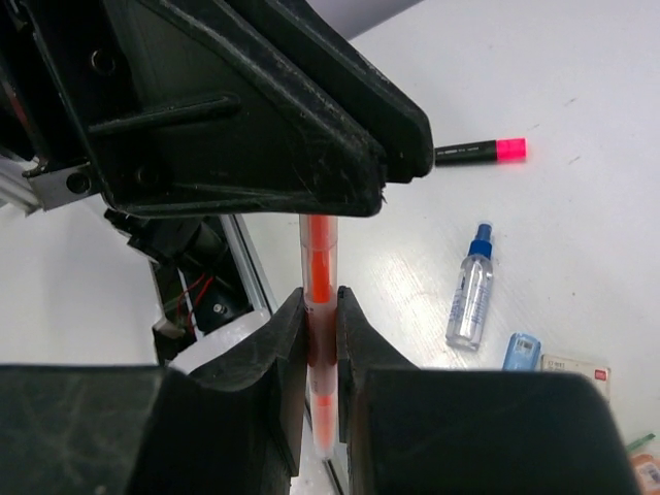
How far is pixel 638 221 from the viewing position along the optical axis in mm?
407

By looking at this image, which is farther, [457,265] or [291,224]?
[291,224]

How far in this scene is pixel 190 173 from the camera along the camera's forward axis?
108 millimetres

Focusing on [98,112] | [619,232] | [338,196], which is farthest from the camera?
[619,232]

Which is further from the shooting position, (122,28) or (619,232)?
(619,232)

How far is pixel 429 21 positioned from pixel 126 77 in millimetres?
617

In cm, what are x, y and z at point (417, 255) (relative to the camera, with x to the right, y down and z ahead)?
(8.7, 1.2, 45.3)

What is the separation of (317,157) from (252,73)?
2.1 centimetres

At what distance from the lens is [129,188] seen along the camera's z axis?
110mm

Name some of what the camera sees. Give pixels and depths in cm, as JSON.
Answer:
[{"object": "pink-capped highlighter", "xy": [480, 152], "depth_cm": 47.3}]

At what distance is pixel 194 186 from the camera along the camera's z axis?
0.109 m

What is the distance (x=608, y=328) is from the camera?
37.3 cm

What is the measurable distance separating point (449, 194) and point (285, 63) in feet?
1.368

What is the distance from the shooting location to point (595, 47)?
51.1cm

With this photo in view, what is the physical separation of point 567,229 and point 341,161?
1.377 ft

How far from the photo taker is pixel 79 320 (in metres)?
0.533

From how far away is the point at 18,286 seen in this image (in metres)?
0.587

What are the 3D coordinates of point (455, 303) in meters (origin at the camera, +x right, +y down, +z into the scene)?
(0.114, 0.058, 0.398)
